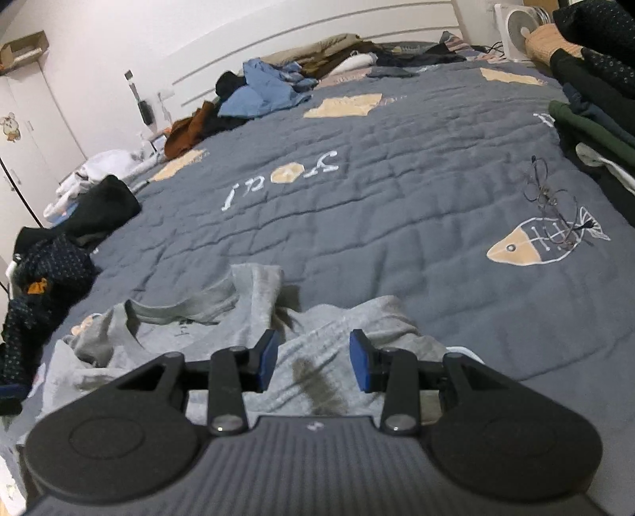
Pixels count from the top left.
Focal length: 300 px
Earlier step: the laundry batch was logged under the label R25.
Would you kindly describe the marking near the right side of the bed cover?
It is a fish design with a tan head and a white outlined skeleton.
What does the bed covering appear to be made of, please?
Quilted fabric
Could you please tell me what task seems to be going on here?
Sorting or folding clothes
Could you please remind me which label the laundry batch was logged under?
The laundry batch was logged under the label R25.
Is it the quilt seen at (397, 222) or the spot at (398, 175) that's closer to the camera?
quilt seen at (397, 222)
